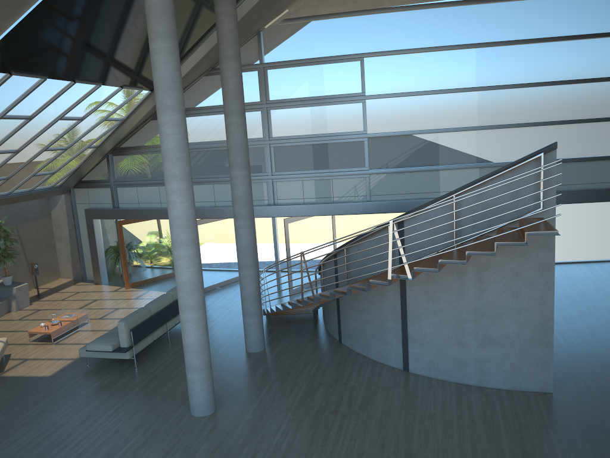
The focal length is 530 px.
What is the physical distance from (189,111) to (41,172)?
3993 millimetres

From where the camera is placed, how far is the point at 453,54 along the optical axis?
12.2 meters

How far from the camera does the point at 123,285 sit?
15447 millimetres

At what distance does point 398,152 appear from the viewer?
12.7 m

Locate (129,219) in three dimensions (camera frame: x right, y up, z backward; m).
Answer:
(-4.91, 0.28, -14.78)

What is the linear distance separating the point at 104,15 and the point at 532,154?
676cm

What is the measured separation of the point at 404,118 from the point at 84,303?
372 inches

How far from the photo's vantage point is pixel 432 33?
12196 mm

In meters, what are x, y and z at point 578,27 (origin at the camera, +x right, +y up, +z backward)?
(6.16, 4.55, -11.92)

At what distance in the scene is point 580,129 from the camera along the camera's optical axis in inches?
484

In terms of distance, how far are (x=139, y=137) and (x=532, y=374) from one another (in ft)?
37.3

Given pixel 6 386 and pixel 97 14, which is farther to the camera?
pixel 6 386

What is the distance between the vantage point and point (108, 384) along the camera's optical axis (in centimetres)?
902

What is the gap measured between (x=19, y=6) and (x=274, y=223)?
305 inches

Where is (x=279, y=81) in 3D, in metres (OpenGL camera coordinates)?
(-0.64, 3.62, -12.96)

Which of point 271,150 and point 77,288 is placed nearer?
point 271,150

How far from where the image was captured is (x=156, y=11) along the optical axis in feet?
22.3

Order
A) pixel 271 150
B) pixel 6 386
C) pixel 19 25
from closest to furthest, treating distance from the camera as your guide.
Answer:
pixel 19 25
pixel 6 386
pixel 271 150

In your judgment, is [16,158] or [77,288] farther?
[77,288]

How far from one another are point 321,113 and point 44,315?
847 centimetres

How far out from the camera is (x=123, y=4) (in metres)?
8.32

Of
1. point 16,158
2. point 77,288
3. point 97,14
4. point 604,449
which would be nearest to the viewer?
point 604,449

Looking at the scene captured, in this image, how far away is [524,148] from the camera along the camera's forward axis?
1247 cm
